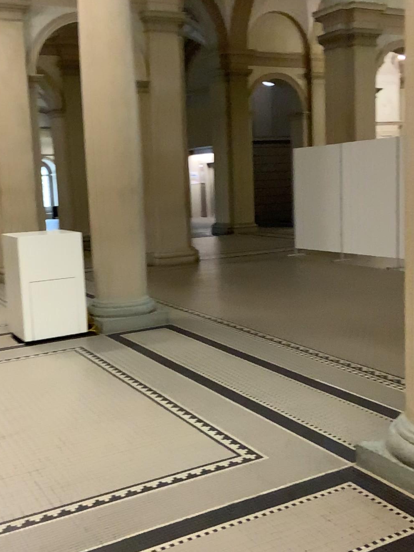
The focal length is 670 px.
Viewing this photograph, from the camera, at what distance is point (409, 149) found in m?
2.83

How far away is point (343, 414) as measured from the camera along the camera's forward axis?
3954mm

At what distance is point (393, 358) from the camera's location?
4.72m

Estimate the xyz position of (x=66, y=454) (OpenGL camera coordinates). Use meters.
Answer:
(-0.75, -0.95, -3.57)

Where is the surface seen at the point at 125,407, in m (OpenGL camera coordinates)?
(-0.52, -0.84, -4.25)

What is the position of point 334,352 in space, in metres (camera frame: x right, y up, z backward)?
(0.95, -0.56, -4.98)

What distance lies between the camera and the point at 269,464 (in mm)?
3349

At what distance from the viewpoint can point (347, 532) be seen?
2687mm

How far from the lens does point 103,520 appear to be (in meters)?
2.87

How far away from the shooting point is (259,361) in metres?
5.02

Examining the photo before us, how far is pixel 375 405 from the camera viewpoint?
13.3 ft

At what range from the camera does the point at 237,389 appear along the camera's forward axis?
4494 millimetres
